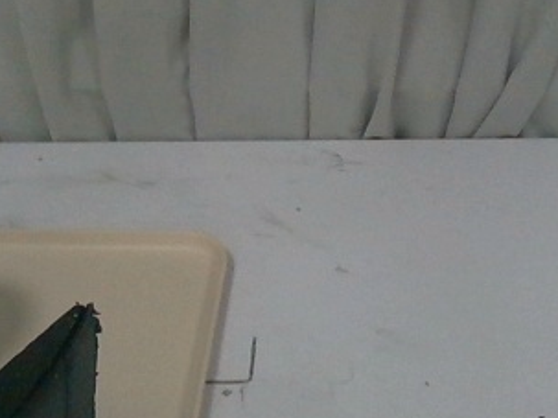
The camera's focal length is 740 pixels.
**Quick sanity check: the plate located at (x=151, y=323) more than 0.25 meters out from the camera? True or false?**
True

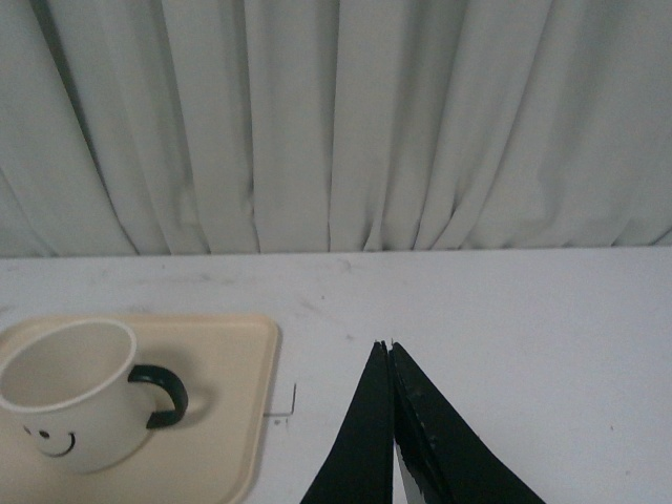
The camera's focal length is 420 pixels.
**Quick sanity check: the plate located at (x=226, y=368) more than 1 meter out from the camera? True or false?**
False

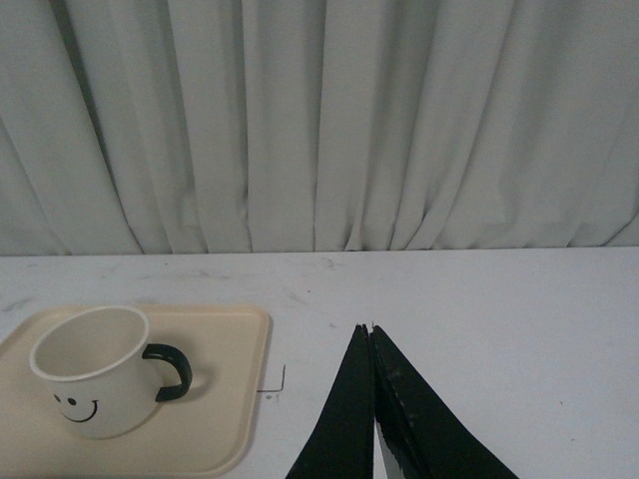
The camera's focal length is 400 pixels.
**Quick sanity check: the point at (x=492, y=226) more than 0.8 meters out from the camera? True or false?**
False

